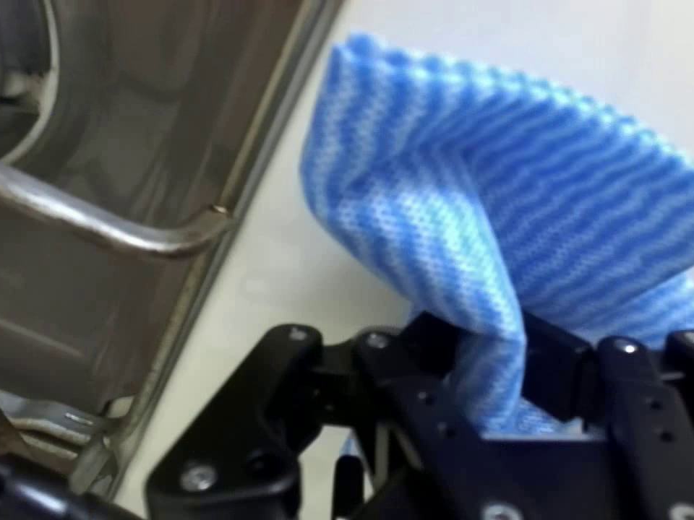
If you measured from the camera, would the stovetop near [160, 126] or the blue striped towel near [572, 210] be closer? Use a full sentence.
Weighing the stovetop near [160, 126] against the blue striped towel near [572, 210] for camera distance, the nearer is the blue striped towel.
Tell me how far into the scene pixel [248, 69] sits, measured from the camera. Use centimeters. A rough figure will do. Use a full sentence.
Seen from the camera, pixel [248, 69] lies at a depth of 14 centimeters.
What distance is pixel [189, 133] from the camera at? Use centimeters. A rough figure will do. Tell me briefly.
The distance from the camera to pixel [189, 133] is 16 centimeters.
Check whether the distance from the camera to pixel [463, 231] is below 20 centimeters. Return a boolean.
true
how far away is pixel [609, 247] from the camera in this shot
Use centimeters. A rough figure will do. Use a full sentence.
In this image, the depth of pixel [609, 247] is roughly 13 centimeters.
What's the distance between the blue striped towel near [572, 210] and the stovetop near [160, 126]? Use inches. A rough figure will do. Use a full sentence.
The distance separating the blue striped towel near [572, 210] and the stovetop near [160, 126] is roughly 5 inches.
